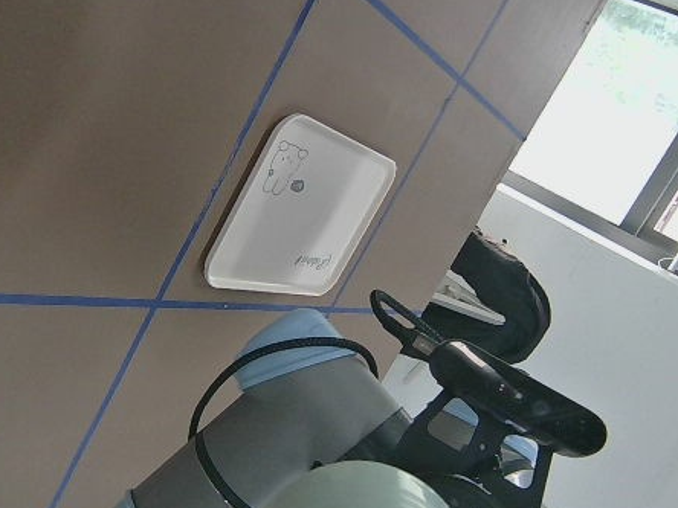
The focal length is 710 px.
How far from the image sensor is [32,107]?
0.520m

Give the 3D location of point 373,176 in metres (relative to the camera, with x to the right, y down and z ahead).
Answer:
(0.047, -0.108, 0.983)

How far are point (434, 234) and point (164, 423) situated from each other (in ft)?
1.992

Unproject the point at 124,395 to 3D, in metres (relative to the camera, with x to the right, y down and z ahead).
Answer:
(-0.247, 0.164, 0.804)

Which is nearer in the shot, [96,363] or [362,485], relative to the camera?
[362,485]

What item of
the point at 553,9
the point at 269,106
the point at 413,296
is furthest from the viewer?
the point at 413,296

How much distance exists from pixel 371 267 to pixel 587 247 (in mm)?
1456

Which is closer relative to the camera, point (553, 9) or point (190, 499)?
point (190, 499)

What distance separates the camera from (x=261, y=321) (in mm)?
962

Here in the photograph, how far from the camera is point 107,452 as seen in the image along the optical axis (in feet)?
2.749

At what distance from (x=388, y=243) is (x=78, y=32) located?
70.3 cm

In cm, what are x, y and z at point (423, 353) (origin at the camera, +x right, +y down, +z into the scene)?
(4.8, 5.7, 40.8)

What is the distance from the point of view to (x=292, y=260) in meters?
0.933

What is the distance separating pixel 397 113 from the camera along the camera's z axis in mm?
955

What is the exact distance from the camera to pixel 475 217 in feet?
4.598

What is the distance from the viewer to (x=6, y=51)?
482 mm

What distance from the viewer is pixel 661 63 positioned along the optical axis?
2.574 m

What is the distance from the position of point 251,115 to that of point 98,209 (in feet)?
0.617

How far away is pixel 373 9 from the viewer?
78.9 centimetres

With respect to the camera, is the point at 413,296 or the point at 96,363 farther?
the point at 413,296

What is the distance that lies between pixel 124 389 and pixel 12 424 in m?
0.138

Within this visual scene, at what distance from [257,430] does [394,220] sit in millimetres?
678

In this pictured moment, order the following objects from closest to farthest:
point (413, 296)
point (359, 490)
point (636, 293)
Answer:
point (359, 490)
point (413, 296)
point (636, 293)
